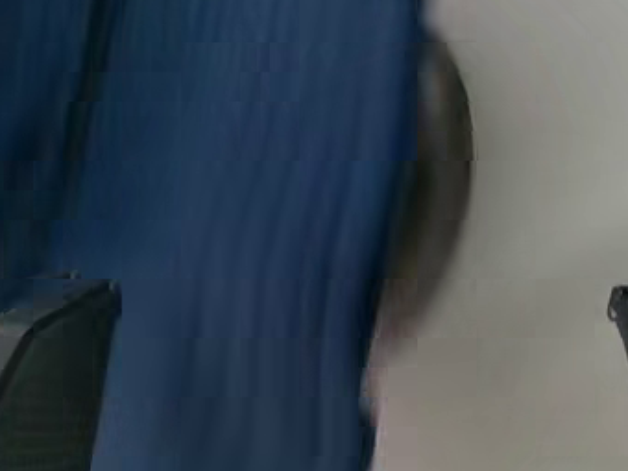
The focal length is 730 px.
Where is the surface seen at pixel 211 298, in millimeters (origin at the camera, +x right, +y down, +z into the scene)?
(-17, 10, 121)

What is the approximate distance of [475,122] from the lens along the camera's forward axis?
0.836 feet

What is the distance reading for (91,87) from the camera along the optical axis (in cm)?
15.6

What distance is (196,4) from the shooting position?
150 millimetres

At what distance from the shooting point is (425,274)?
26.5 cm

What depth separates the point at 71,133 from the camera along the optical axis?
0.506ft

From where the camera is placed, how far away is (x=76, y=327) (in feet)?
0.266

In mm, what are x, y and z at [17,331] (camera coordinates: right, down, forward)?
(-29, 10, 71)

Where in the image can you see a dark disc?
(442, 176)

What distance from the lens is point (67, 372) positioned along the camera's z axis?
3.10 inches

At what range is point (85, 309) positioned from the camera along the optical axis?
0.082 m
